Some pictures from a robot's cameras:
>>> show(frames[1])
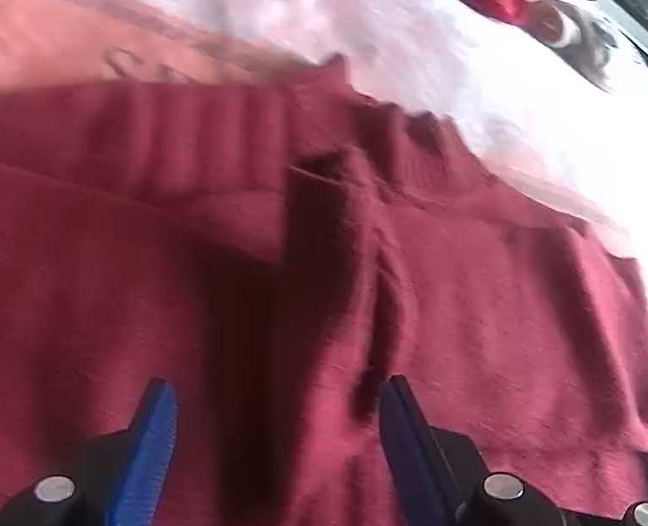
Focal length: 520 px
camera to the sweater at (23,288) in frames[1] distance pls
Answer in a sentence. I'd say 170 mm.
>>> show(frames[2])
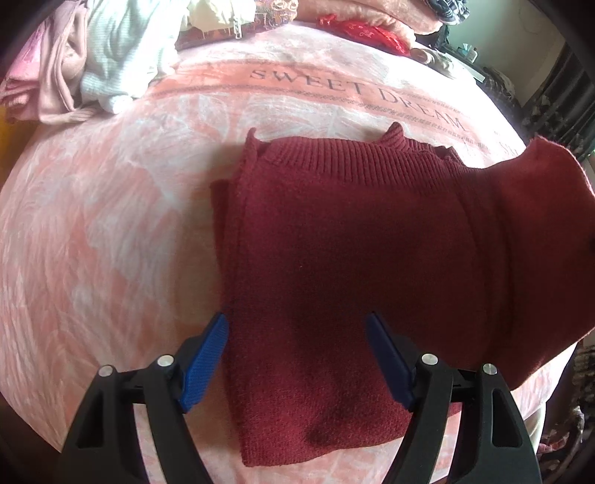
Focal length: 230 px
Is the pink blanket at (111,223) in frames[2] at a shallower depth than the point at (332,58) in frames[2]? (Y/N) Y
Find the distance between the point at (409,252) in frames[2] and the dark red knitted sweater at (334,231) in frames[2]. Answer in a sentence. The distance is about 65 mm.
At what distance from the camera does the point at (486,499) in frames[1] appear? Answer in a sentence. The point at (486,499) in frames[1] sits about 74 mm away.
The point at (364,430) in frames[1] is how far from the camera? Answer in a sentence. It's roughly 212 mm from the lens.
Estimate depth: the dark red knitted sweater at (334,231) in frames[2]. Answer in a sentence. The depth is 165 mm.
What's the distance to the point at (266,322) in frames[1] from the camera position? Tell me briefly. 213 mm from the camera.
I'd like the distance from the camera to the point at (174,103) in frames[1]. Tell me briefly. Maybe 260 mm.
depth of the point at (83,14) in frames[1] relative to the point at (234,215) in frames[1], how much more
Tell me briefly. Approximately 43 mm.
